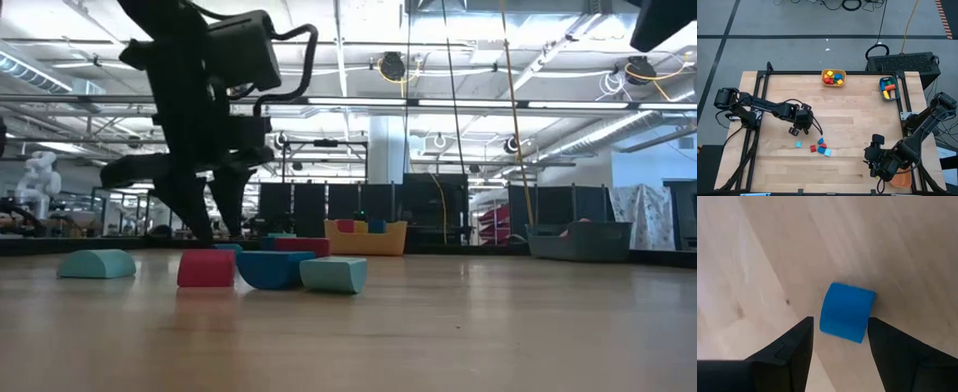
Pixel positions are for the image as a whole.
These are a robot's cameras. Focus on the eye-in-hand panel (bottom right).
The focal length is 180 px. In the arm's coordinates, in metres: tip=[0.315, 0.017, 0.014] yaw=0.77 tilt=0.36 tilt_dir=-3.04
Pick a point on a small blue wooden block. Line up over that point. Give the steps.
Small blue wooden block: pixel (847, 311)
Spot straight below the gripper: (843, 326)
Gap right in the picture ~ 0.003 m
Gap up in the picture ~ 0.009 m
Picture right, in the arm's axes = (cos(yaw), sin(yaw)) = (cos(0.77), sin(0.77)) = (0.718, 0.696)
Picture up, in the arm's axes = (-sin(yaw), cos(yaw)) = (-0.696, 0.718)
Move = gap right * picture right + gap up * picture up = 0.003 * (0.718, 0.696) + 0.009 * (-0.696, 0.718) = (-0.004, 0.009) m
Target = tip + move = (0.315, 0.017) + (-0.004, 0.009) = (0.311, 0.026) m
Distance to move = sqrt((-0.004)**2 + 0.009**2) = 0.010 m
Lined up already (within 0.02 m)? 0.010 < 0.02, so yes
